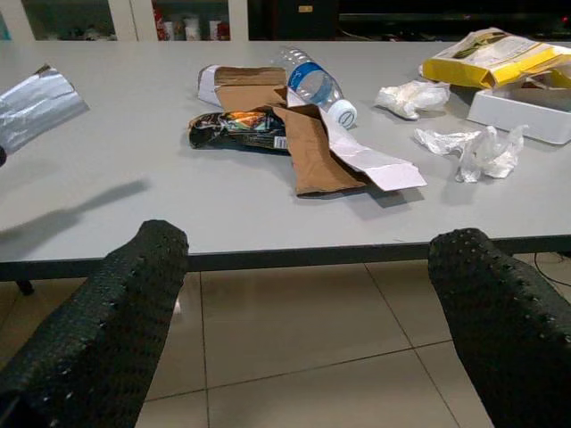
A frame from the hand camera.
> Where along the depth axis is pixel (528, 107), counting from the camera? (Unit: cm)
39.4 cm.
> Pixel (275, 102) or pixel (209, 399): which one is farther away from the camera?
Pixel (209, 399).
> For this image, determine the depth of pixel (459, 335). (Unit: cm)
8.5 cm.
